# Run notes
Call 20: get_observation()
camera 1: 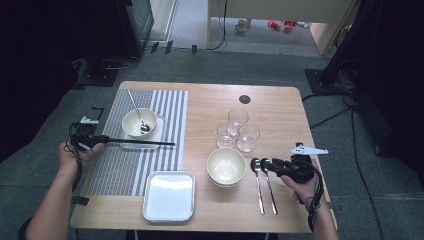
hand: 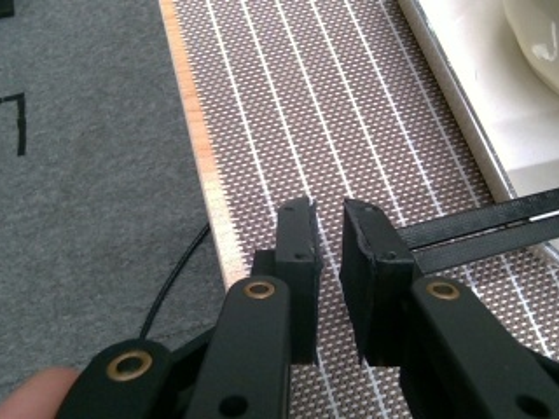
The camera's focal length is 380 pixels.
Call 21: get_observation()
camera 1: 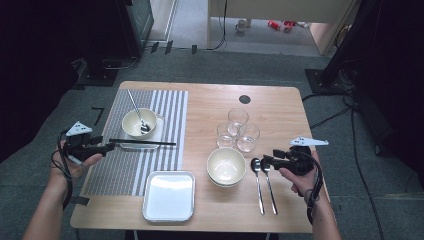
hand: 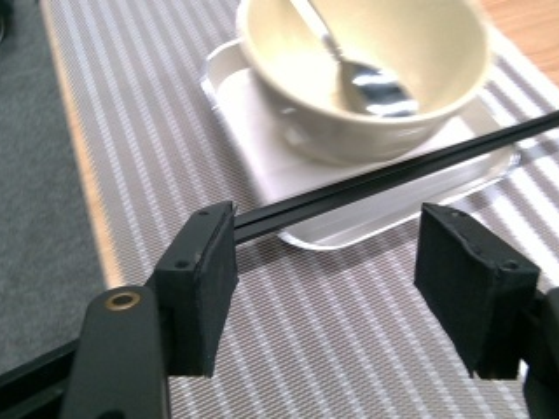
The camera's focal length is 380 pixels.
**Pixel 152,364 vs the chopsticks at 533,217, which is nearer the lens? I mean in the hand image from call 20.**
pixel 152,364

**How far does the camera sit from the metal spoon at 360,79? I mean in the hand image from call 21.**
8.1 inches

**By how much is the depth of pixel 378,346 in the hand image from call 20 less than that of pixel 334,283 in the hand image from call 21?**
4.4 inches

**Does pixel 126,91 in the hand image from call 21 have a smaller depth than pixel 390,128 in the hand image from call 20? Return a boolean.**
false

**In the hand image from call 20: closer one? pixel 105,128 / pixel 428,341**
pixel 428,341

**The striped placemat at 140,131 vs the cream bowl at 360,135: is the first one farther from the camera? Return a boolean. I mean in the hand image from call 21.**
true

